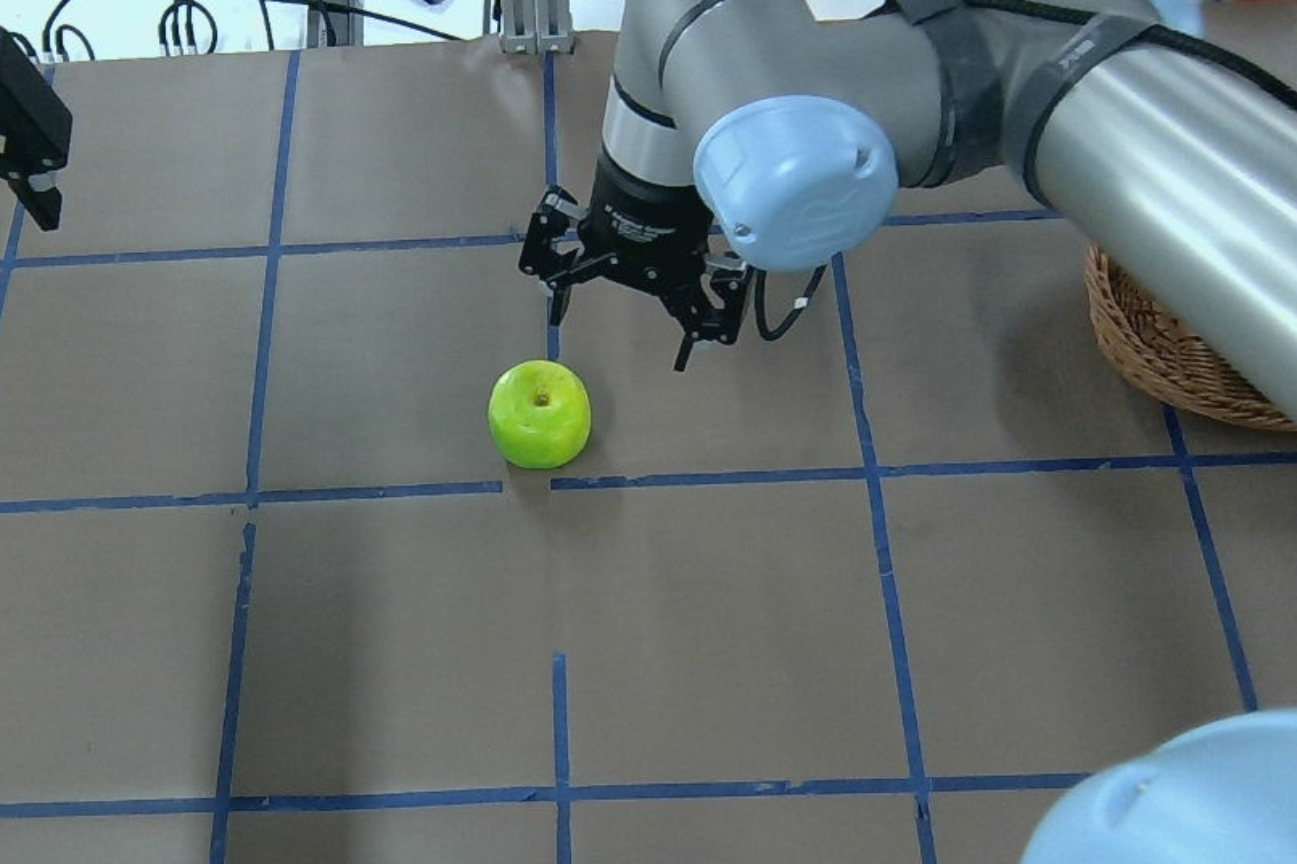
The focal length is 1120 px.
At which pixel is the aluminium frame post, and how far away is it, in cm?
(535, 10), 102.3 cm
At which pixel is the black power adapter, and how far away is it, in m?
(335, 7), 1.179 m
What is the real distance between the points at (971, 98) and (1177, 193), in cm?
11.9
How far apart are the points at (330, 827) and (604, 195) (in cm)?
46.5
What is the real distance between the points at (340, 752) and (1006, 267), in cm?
66.9
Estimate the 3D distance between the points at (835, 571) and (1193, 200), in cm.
47.7
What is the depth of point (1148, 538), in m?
0.839
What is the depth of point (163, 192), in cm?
103.4
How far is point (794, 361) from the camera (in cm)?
91.7
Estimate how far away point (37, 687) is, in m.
0.836
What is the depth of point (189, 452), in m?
0.912
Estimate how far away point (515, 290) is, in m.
0.962
